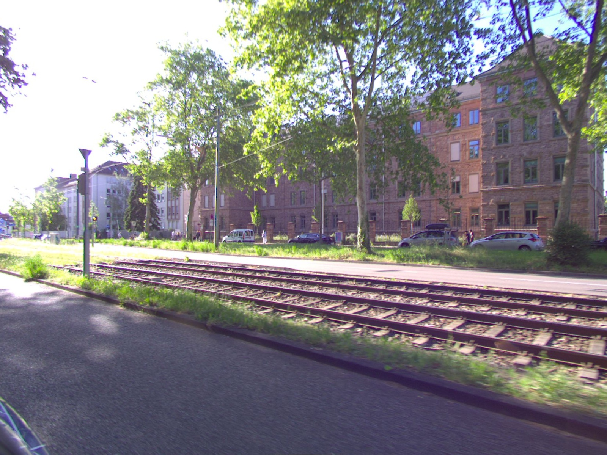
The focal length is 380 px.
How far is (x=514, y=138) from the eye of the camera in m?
35.0

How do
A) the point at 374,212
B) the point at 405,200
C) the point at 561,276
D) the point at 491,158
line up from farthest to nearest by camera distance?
the point at 374,212 → the point at 405,200 → the point at 491,158 → the point at 561,276

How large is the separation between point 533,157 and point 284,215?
37.5 m

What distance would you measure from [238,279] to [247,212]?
5411 centimetres

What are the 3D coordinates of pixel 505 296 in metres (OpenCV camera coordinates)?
(4.76, 1.59, 8.87)

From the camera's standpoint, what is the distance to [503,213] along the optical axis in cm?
3574

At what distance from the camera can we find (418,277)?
12.9 meters

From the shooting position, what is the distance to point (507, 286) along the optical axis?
1020cm

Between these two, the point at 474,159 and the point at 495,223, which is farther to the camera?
the point at 474,159

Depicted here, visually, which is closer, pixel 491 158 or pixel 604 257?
pixel 604 257

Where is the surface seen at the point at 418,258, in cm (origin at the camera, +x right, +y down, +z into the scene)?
(574, 152, 1887)

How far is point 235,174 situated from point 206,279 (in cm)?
2971

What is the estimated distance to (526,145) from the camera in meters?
34.3

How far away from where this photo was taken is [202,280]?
11.9m

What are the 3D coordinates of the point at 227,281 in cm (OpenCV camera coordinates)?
(-246, 171, 1226)

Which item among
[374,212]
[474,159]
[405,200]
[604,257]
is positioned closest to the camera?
[604,257]

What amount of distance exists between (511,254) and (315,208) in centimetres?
4021

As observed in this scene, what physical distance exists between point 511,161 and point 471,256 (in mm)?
21593

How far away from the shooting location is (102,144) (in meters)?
49.9

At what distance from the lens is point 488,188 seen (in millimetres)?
36366

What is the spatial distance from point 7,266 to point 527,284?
1899 cm

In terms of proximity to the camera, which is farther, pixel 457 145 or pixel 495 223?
pixel 457 145

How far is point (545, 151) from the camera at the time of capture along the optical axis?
109 feet
